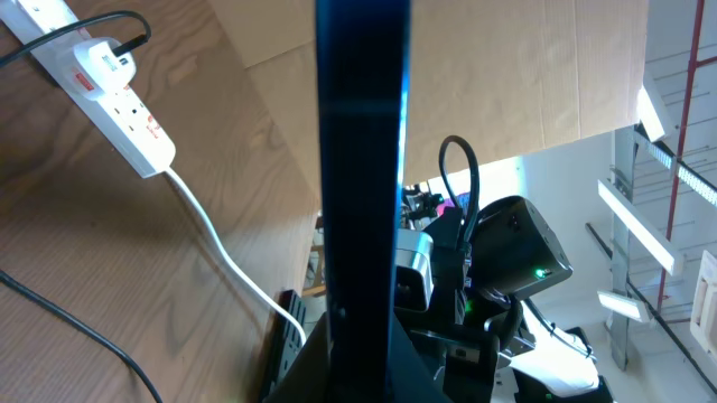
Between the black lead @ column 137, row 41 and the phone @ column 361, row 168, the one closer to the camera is the phone.
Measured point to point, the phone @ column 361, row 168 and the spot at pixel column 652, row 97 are 329.2 cm apart.
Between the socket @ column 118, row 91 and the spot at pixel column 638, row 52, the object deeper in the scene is the spot at pixel column 638, row 52.
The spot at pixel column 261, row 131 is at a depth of 78.4 cm.
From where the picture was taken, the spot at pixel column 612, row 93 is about 73.7 cm away.
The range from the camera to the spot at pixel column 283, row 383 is 6.0 cm.
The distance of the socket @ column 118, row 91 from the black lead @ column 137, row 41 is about 6.7 cm.
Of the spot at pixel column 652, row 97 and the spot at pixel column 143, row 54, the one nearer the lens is the spot at pixel column 143, row 54.
